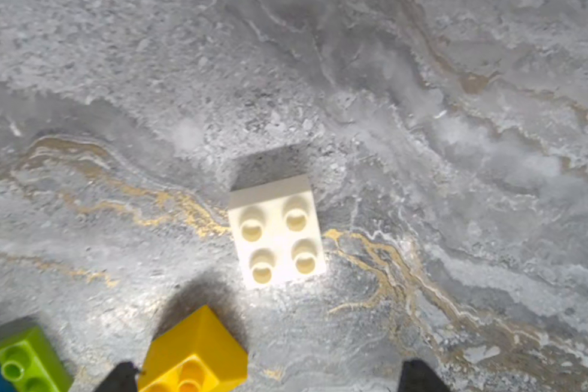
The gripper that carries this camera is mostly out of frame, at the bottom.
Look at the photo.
Would the gripper have to move left or right to meet the loose yellow brick at (193, 368)? Format: JSON
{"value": "left"}
Does the white brick at (276, 231) lie closer than 1 in to the tips of the claw? Format: JSON
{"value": false}
Distance the end effector must still advance to draw even with the loose yellow brick at (193, 368) (inches)? Format: JSON
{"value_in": 1.5}
